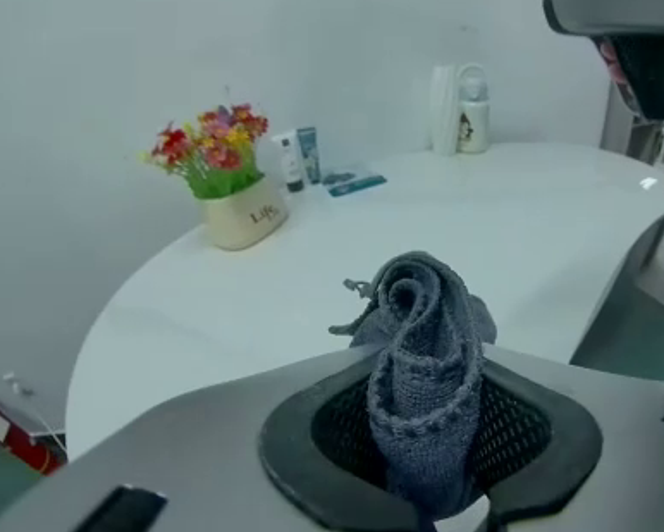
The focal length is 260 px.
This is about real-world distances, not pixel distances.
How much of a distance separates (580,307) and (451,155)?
47.7 cm

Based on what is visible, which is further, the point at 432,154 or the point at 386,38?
the point at 432,154

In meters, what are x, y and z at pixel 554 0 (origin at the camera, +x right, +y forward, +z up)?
(0.086, 0.047, 0.113)

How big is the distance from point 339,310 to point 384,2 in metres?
0.60

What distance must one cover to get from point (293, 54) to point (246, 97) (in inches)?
4.89

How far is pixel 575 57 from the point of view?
461mm

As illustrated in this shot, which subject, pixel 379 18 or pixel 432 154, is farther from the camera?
pixel 432 154

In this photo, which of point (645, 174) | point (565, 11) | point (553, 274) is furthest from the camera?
point (645, 174)

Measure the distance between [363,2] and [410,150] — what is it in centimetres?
36.2

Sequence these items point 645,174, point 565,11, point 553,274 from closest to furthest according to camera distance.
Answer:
point 565,11 < point 553,274 < point 645,174

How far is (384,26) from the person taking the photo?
1.337 ft

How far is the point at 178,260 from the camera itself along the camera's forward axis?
411mm

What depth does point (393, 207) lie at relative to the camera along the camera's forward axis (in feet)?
1.32

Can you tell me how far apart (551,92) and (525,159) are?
1.430 feet

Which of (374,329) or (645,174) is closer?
(374,329)

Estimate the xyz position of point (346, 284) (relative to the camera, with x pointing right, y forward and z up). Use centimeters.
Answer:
(1.5, 29.3, -2.1)

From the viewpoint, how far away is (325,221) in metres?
0.41

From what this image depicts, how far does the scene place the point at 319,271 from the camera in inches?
12.79

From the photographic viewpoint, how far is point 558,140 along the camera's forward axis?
0.65m

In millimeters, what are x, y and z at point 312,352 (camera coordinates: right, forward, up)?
(-19, 242, -77)

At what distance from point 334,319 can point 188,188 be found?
451 millimetres

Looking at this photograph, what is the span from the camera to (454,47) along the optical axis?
44.3 cm

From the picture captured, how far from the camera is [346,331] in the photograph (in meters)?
0.25
